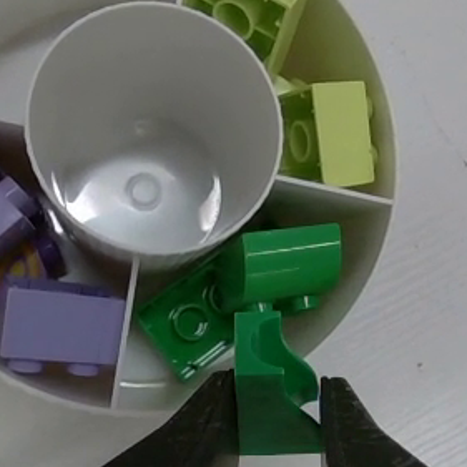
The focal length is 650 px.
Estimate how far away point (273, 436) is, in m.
0.14
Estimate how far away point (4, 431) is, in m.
0.26
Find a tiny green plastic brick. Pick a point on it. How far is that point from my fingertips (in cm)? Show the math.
Where the fingertips would meet: at (278, 389), depth ≈ 14.9 cm
Tiny green plastic brick: at (329, 150), depth ≈ 19.4 cm
Forward = object depth − fingertip depth = 19.4 − 14.9 = 4.5 cm
Right of the fingertips ≈ 1.4 cm
Down from the fingertips ≈ -6.6 cm
Total distance = √(forward² + right² + down²) = √(4.5² + 1.4² + (-6.6)²) = 8.1 cm
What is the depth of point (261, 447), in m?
0.15
